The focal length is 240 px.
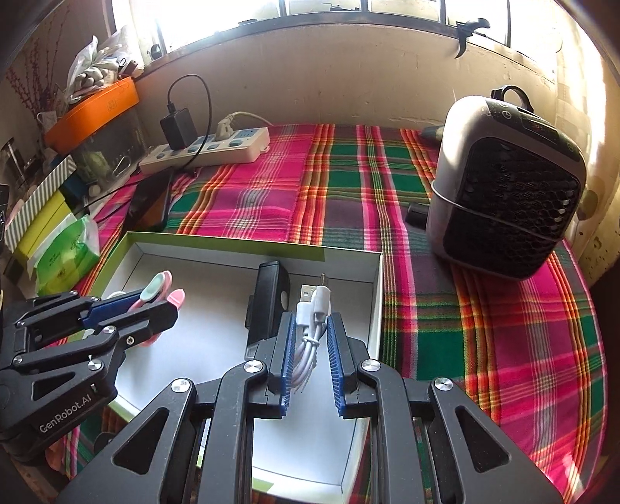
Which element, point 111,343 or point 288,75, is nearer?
point 111,343

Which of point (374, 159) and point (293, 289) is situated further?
point (374, 159)

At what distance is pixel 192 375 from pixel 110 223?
299 millimetres

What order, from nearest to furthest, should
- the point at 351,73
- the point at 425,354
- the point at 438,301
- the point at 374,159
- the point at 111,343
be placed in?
the point at 111,343 < the point at 425,354 < the point at 438,301 < the point at 374,159 < the point at 351,73

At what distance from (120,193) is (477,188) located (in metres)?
0.522

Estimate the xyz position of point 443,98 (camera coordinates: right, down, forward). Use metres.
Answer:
(0.243, -0.290, 0.305)

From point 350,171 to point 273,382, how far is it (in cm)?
25.3

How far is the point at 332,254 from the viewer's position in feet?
0.506

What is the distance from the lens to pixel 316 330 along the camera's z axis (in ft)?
0.387

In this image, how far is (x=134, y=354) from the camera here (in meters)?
0.148

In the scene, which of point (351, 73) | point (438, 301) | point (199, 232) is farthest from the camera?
point (351, 73)

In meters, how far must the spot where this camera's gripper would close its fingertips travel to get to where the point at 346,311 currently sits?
0.039

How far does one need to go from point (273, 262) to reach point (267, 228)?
7.2 centimetres

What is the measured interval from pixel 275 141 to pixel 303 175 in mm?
126

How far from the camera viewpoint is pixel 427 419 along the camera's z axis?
0.060 m

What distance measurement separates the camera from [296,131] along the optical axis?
365 mm

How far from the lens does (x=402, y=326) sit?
0.491 feet

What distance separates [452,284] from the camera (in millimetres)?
163

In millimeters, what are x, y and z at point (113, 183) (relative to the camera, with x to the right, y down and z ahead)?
(-430, -169, 376)

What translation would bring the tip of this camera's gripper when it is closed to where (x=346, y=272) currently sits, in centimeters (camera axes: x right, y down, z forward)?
(2.5, -2.8, 3.7)

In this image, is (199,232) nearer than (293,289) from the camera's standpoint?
No

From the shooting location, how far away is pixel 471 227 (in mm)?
134

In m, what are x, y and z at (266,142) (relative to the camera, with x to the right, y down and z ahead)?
(-0.065, -0.179, 0.331)

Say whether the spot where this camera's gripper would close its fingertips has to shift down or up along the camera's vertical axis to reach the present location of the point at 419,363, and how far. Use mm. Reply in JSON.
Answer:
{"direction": "down", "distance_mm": 31}

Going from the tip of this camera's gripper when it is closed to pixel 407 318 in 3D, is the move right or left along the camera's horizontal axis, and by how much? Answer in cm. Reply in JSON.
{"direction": "right", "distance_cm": 6.8}

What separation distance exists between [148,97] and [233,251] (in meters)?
0.520

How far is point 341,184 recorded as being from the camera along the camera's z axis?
255 millimetres
